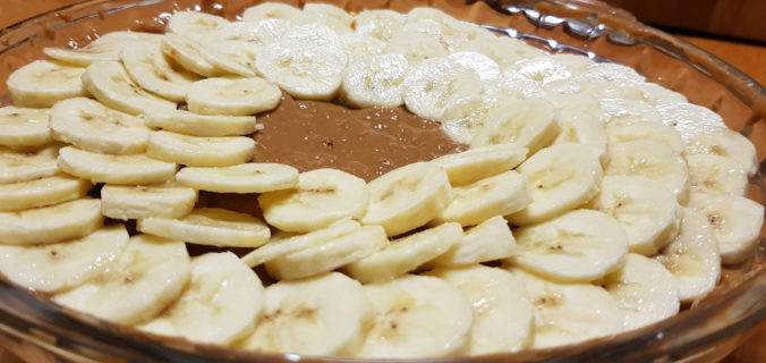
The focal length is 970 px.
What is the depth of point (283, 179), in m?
0.263
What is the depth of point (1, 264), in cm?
24.4
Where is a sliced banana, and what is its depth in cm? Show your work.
Position in the image: (134, 283)
Edges: (57, 303), (188, 256)
Span in pixels = √((188 - 57)² + (303 - 256)²) = 139 px
True span ≈ 3.4 cm
Distance = focal length × true span / span in pixels = 970 × 3.4 / 139 = 23.7 cm
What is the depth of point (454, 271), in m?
0.250
